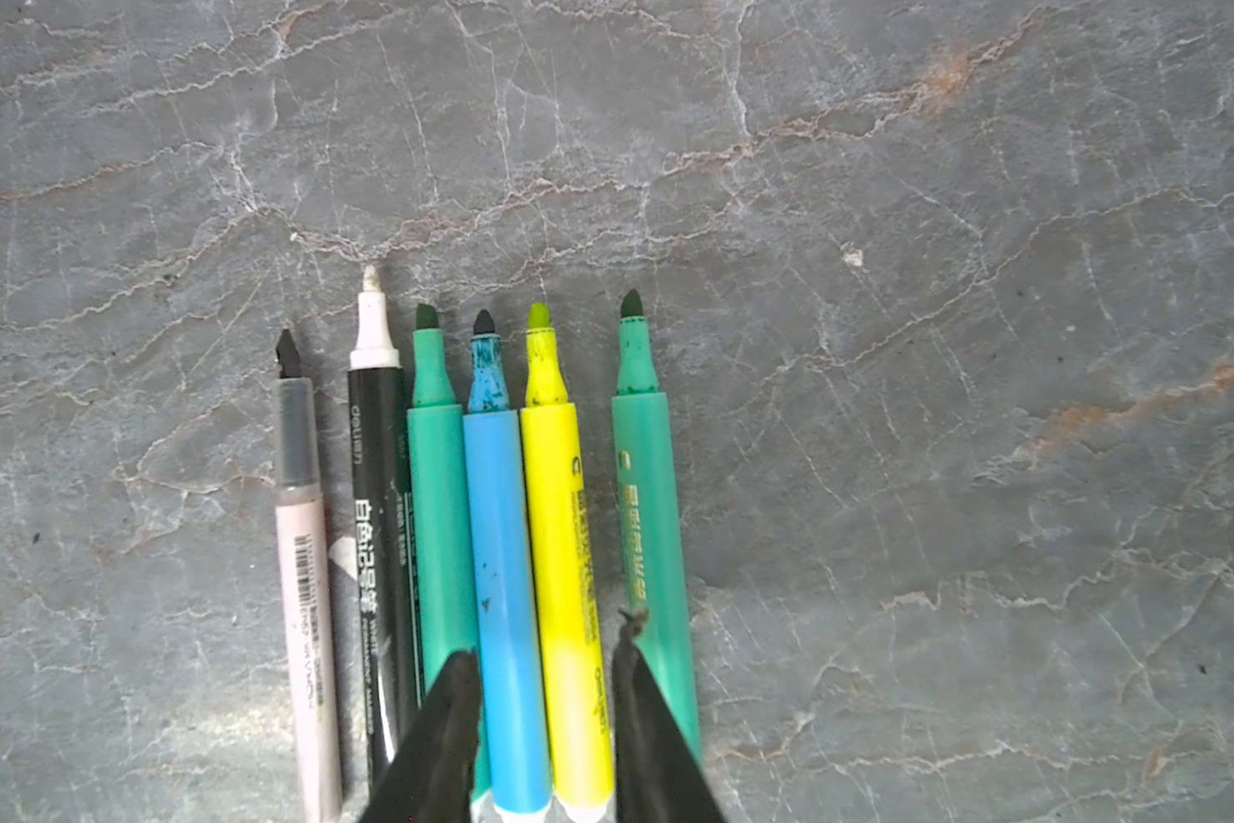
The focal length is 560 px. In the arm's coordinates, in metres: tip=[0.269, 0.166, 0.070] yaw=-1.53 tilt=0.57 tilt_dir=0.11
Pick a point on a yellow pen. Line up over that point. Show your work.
Yellow pen: pixel (560, 541)
Spot straight below the gripper: (542, 599)
Error right in the picture ~ 0.005 m
Error up in the picture ~ 0.014 m
Picture right, in the arm's axes = (cos(yaw), sin(yaw)) = (cos(-1.53), sin(-1.53)) = (0.041, -0.999)
Picture up, in the arm's axes = (-sin(yaw), cos(yaw)) = (0.999, 0.041)
Move = error right * picture right + error up * picture up = 0.005 * (0.041, -0.999) + 0.014 * (0.999, 0.041) = (0.014, -0.004) m
Target = tip + move = (0.269, 0.166) + (0.014, -0.004) = (0.283, 0.162) m
Distance to move = sqrt(0.014**2 + (-0.004)**2) = 0.015 m
Lined up already (within 0.02 m)? 0.015 < 0.02, so yes
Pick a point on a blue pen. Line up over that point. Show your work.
Blue pen: pixel (500, 558)
Spot straight below the gripper: (542, 599)
Error right in the picture ~ -0.011 m
Error up in the picture ~ 0.009 m
Picture right, in the arm's axes = (cos(yaw), sin(yaw)) = (cos(-1.53), sin(-1.53)) = (0.041, -0.999)
Picture up, in the arm's axes = (-sin(yaw), cos(yaw)) = (0.999, 0.041)
Move = error right * picture right + error up * picture up = -0.011 * (0.041, -0.999) + 0.009 * (0.999, 0.041) = (0.009, 0.011) m
Target = tip + move = (0.269, 0.166) + (0.009, 0.011) = (0.278, 0.177) m
Distance to move = sqrt(0.009**2 + 0.011**2) = 0.014 m
Lined up already (within 0.02 m)? 0.014 < 0.02, so yes
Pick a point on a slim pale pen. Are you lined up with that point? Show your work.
Slim pale pen: pixel (309, 618)
Spot straight below the gripper: (542, 599)
Error right in the picture ~ -0.060 m
Error up in the picture ~ -0.005 m
Picture right, in the arm's axes = (cos(yaw), sin(yaw)) = (cos(-1.53), sin(-1.53)) = (0.041, -0.999)
Picture up, in the arm's axes = (-sin(yaw), cos(yaw)) = (0.999, 0.041)
Move = error right * picture right + error up * picture up = -0.060 * (0.041, -0.999) + (-0.005) * (0.999, 0.041) = (-0.007, 0.060) m
Target = tip + move = (0.269, 0.166) + (-0.007, 0.060) = (0.262, 0.226) m
Distance to move = sqrt((-0.007)**2 + 0.060**2) = 0.060 m
Lined up (within 0.02 m)? 0.060 >= 0.02, so no
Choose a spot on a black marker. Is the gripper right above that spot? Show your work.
Black marker: pixel (379, 531)
Spot straight below the gripper: (542, 599)
Error right in the picture ~ -0.041 m
Error up in the picture ~ 0.017 m
Picture right, in the arm's axes = (cos(yaw), sin(yaw)) = (cos(-1.53), sin(-1.53)) = (0.041, -0.999)
Picture up, in the arm's axes = (-sin(yaw), cos(yaw)) = (0.999, 0.041)
Move = error right * picture right + error up * picture up = -0.041 * (0.041, -0.999) + 0.017 * (0.999, 0.041) = (0.015, 0.042) m
Target = tip + move = (0.269, 0.166) + (0.015, 0.042) = (0.284, 0.208) m
Distance to move = sqrt(0.015**2 + 0.042**2) = 0.045 m
Lined up (within 0.02 m)? 0.045 >= 0.02, so no
